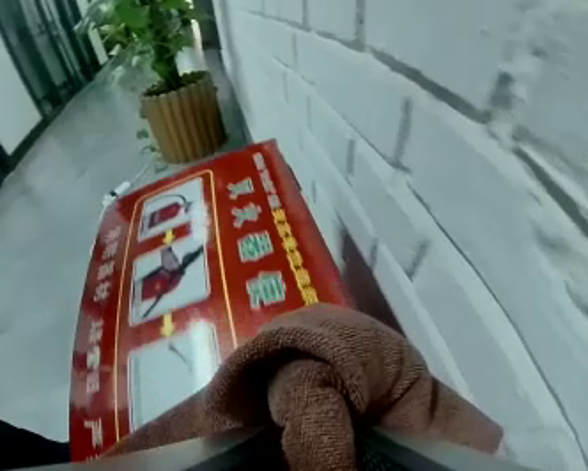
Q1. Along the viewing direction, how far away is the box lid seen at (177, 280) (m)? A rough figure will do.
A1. 0.16

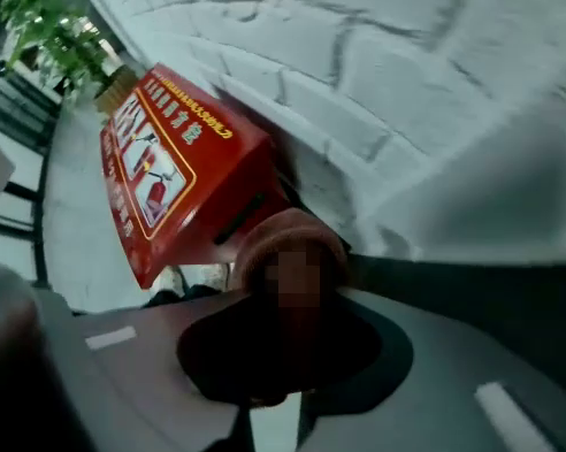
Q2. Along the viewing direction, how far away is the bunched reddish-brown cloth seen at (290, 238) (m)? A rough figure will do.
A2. 0.09

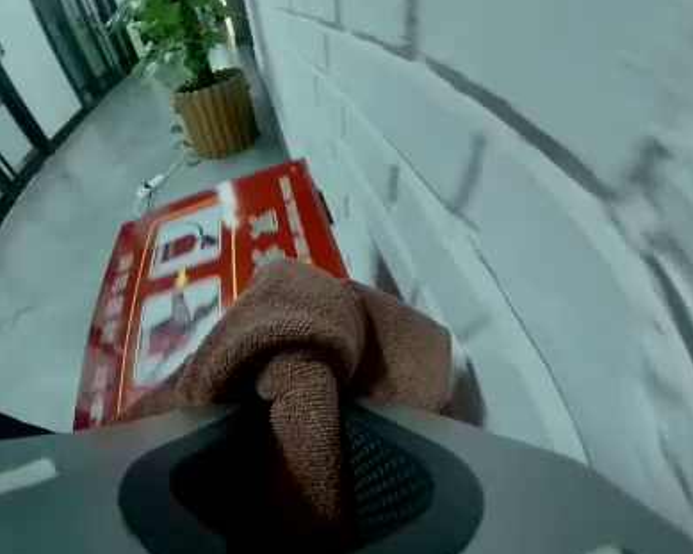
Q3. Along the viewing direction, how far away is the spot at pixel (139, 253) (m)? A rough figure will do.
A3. 0.17

